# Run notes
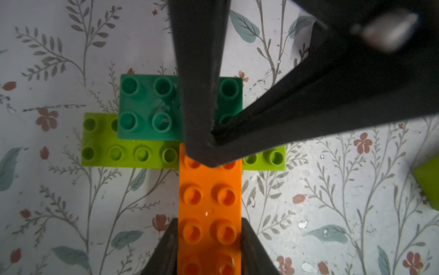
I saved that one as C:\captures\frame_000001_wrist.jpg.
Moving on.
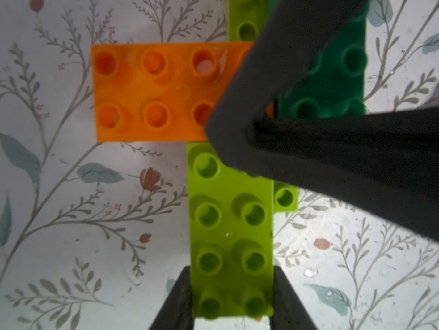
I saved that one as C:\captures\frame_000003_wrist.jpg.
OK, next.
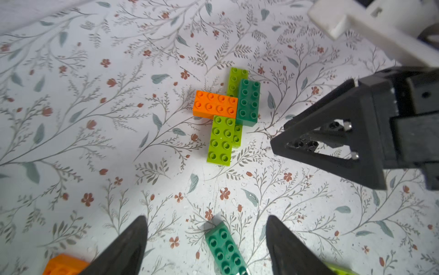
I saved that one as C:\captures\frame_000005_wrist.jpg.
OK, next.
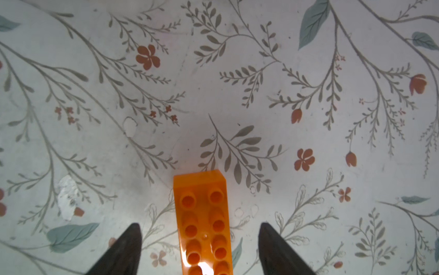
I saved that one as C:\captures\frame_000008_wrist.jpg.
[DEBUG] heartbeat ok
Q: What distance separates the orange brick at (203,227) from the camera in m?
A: ~0.104 m
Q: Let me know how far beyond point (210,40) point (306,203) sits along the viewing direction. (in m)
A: ~0.027 m
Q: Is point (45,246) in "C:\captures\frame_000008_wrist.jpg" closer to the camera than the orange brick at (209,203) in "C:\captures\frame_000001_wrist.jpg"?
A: no
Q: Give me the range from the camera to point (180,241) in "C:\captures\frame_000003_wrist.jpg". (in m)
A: ~0.115 m
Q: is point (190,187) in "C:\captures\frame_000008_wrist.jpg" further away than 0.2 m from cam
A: no
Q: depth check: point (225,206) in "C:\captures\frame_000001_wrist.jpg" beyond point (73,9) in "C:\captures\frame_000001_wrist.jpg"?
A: no
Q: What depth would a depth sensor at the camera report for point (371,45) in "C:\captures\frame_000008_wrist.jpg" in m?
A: ~0.131 m
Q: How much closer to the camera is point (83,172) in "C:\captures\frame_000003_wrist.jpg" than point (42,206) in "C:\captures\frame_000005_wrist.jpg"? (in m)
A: 0.104 m
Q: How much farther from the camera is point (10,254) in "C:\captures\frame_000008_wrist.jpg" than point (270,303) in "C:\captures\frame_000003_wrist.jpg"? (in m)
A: 0.022 m
